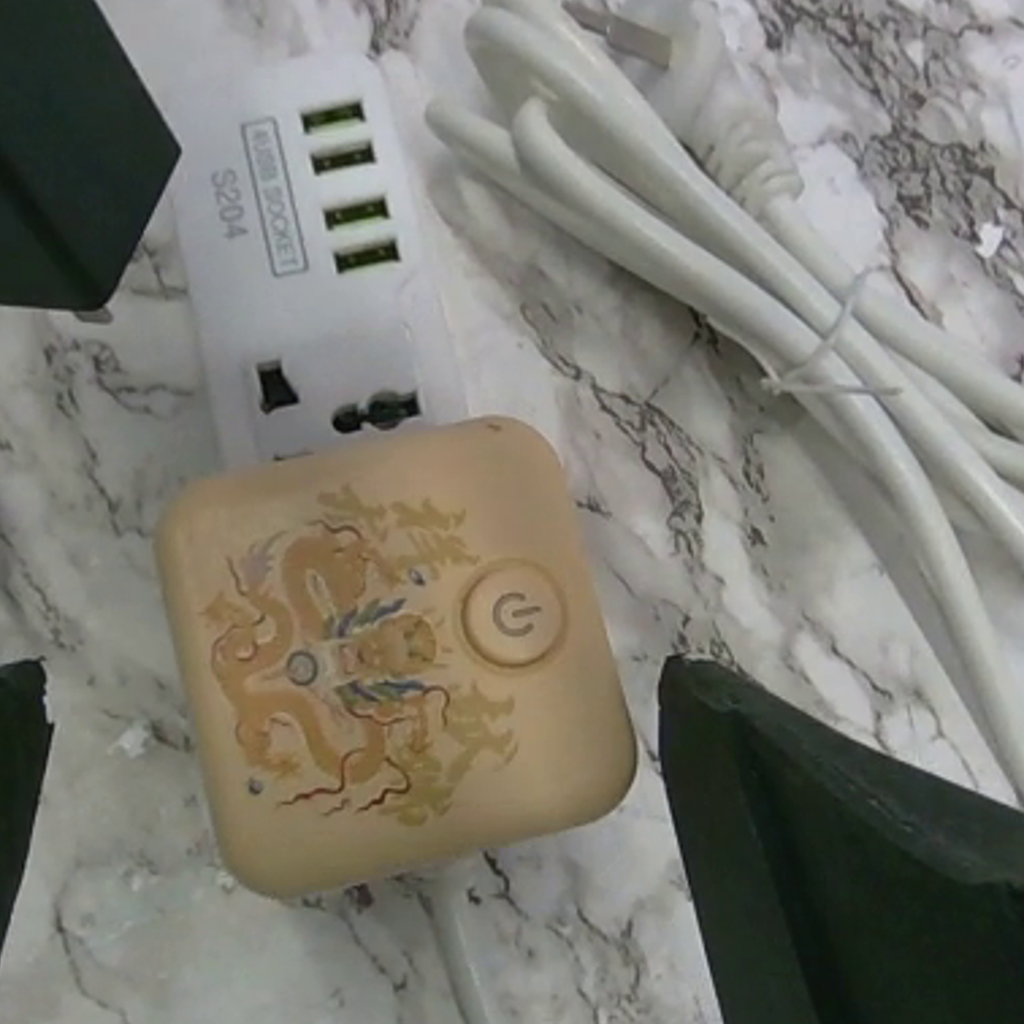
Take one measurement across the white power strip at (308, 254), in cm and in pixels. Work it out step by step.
Actual size ≈ 4.6 cm
Edges: (189, 281), (417, 231)
Size in the image = √((417 - 189)² + (281 - 231)²) = 233 px
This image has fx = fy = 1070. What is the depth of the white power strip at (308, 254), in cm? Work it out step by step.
Depth = focal length · actual size / size in the image = 1070 · 4.6 / 233 = 21.1 cm
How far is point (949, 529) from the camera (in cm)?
22.2
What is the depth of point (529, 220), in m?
0.244
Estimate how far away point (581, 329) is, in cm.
24.0
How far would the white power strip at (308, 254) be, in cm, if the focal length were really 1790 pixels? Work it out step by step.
Depth = focal length · actual size / size in the image = 1790 · 4.6 / 233 = 35.3 cm
